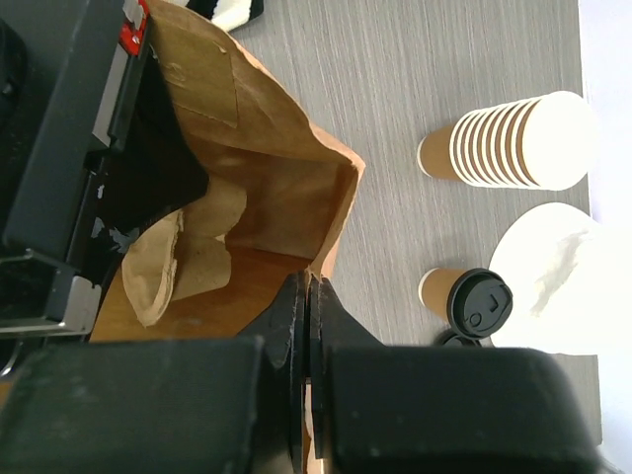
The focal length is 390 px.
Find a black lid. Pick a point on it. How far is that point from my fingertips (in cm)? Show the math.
Where the fingertips would meet: at (310, 283), depth ≈ 14.9 cm
Black lid: at (479, 300), depth ≈ 45.9 cm
Forward = object depth − fingertip depth = 45.9 − 14.9 = 31.0 cm
Right of the fingertips ≈ 19.6 cm
Down from the fingertips ≈ 5.8 cm
Total distance = √(forward² + right² + down²) = √(31.0² + 19.6² + 5.8²) = 37.1 cm
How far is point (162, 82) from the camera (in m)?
0.129
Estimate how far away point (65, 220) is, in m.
0.073
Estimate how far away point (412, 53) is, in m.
0.511
